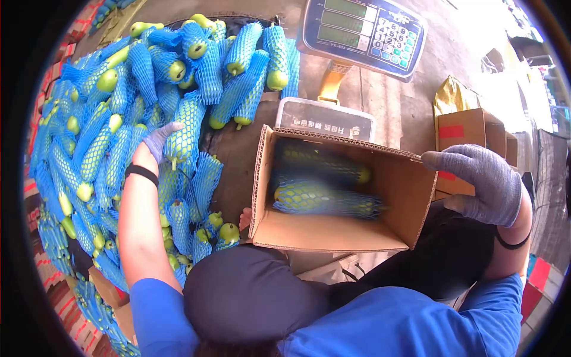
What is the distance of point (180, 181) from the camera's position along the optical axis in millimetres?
463

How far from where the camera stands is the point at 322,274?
655 millimetres

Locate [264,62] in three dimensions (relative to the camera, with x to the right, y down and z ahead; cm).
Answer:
(-10.3, -33.3, 42.4)

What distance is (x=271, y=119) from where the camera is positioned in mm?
583

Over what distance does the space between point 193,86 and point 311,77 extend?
400 millimetres

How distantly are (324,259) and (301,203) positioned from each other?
0.394 meters

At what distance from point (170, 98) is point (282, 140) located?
38.8cm

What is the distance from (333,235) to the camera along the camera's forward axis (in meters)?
0.314

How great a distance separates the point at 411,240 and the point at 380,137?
0.439 m

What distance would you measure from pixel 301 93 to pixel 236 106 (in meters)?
0.222

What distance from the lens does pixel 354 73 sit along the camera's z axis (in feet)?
1.866

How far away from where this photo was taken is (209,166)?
1.631 feet

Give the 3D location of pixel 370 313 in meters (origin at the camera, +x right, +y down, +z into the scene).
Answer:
(0.090, 0.172, 0.181)

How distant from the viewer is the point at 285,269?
9.49 inches

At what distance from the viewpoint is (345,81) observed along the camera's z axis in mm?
573

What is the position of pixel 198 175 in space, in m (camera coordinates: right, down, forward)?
(-0.315, -0.019, 0.491)

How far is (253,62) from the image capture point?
42.4cm

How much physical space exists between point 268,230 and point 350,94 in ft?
1.763
